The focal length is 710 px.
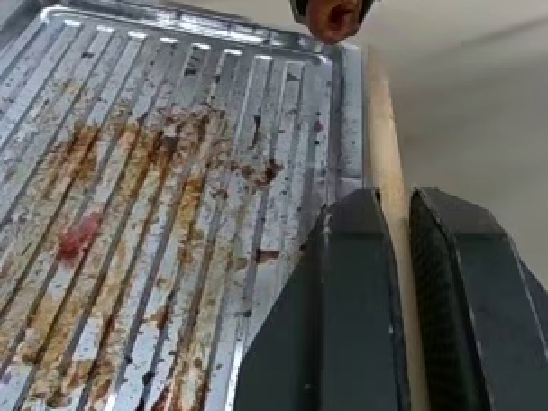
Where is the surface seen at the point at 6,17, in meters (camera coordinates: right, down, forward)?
(-0.098, -0.070, 0.268)

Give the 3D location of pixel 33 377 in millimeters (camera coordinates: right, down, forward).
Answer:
(-51, 37, 160)

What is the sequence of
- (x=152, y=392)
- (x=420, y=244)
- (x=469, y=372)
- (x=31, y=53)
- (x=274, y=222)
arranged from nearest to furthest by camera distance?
(x=469, y=372), (x=420, y=244), (x=152, y=392), (x=274, y=222), (x=31, y=53)

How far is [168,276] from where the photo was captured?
185mm

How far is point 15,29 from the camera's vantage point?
0.270 meters

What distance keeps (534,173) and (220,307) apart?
0.413 ft

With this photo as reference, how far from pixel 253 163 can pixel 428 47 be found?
12.8 centimetres

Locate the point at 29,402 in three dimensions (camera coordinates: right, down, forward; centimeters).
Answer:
(-5.0, 4.1, 15.4)

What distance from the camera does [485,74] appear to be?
0.296m

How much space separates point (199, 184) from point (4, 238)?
0.179ft

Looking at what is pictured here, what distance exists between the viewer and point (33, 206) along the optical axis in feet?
0.659

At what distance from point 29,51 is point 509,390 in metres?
0.238

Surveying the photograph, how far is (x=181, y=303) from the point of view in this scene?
0.179 m

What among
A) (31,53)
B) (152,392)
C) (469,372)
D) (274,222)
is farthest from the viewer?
(31,53)

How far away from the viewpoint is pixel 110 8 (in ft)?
0.951

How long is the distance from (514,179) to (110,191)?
13.2 cm

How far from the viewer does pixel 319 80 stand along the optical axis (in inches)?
10.61

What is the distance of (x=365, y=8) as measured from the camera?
180 mm

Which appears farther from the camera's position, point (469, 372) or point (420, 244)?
point (420, 244)

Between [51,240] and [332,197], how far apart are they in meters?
0.079

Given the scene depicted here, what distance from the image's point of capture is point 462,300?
0.070 m

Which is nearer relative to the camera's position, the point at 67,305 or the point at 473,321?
the point at 473,321

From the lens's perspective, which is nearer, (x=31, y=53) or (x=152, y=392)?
(x=152, y=392)
